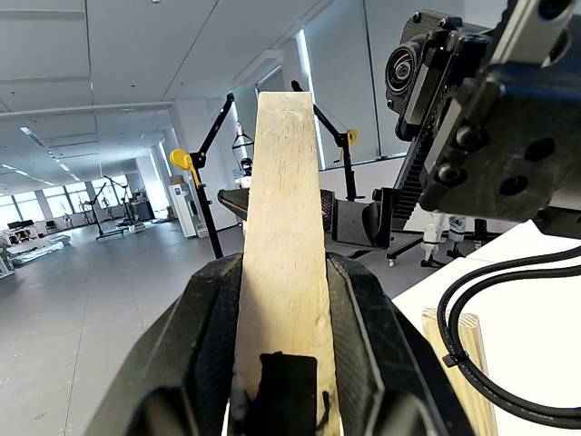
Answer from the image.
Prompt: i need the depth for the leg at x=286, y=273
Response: Approximately 0.087 meters.

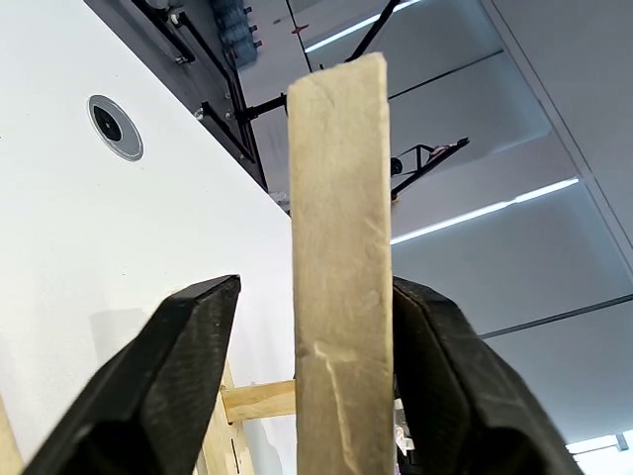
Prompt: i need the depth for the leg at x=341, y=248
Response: Approximately 0.071 meters.

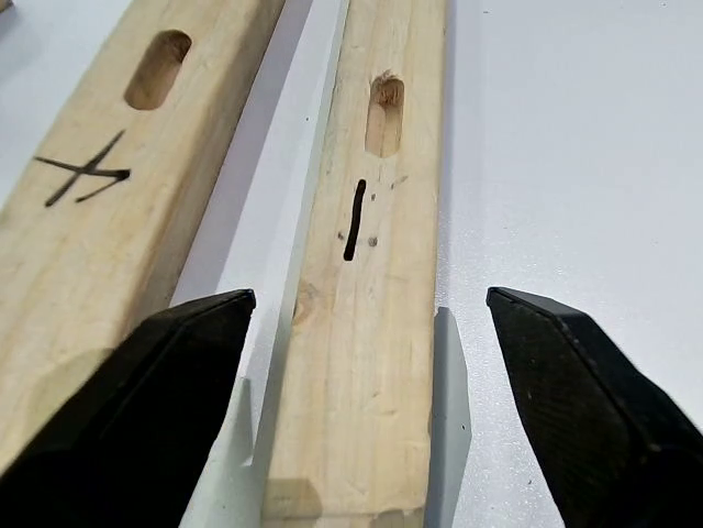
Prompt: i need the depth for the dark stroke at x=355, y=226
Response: Approximately 0.101 meters.

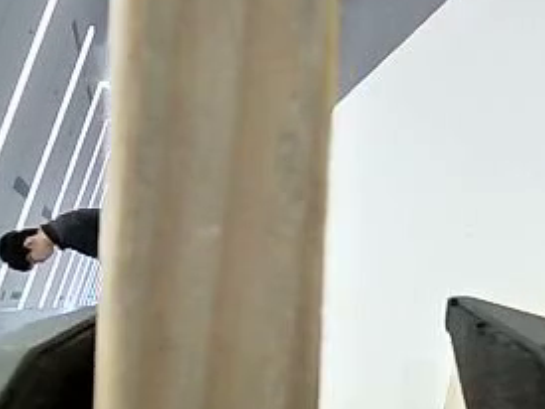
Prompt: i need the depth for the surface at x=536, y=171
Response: Approximately 0.304 meters.

